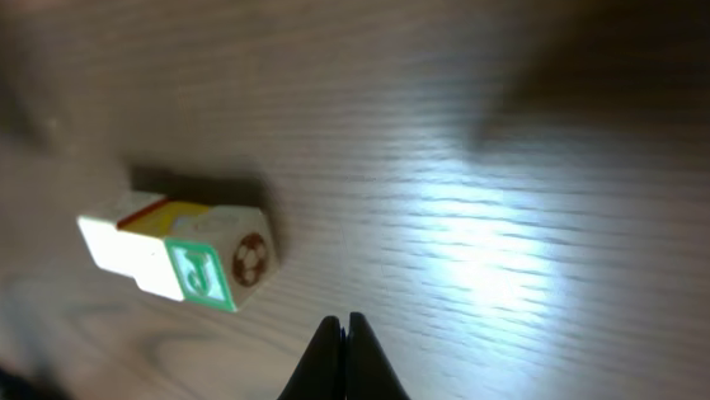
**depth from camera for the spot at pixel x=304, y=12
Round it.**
Maybe 12 cm.

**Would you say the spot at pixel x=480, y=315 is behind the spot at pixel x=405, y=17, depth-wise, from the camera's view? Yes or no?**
yes

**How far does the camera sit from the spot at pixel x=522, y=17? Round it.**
Approximately 10 cm.

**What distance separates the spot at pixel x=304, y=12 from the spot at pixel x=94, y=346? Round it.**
Roughly 33 cm.

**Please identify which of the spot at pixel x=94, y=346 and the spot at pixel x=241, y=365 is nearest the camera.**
The spot at pixel x=241, y=365.

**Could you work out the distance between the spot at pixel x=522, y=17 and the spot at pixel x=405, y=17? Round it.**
Looks like 3 cm.

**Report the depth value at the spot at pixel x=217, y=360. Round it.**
That's 24 cm.

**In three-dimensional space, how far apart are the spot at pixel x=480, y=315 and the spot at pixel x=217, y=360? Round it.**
About 17 cm.

